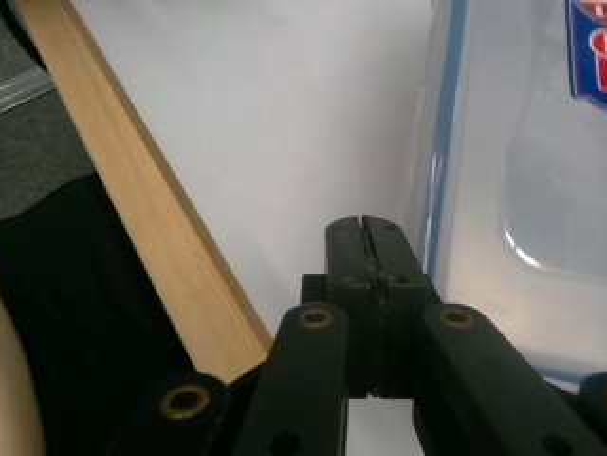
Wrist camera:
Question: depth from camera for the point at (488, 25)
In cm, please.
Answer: 21.4

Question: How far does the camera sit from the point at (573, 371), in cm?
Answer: 14.7

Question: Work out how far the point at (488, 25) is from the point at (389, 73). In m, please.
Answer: 0.061

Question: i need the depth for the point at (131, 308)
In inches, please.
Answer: 11.0

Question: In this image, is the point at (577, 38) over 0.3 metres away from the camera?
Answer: No

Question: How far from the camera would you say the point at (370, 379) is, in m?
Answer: 0.080

